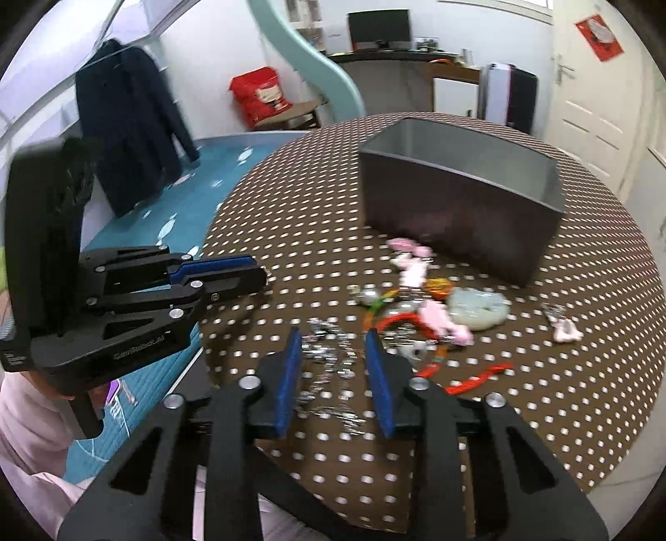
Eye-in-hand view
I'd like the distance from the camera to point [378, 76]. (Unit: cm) About 172 centimeters
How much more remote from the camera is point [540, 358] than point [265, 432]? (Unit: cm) About 5 centimeters
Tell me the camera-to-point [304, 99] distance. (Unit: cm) About 172 centimeters
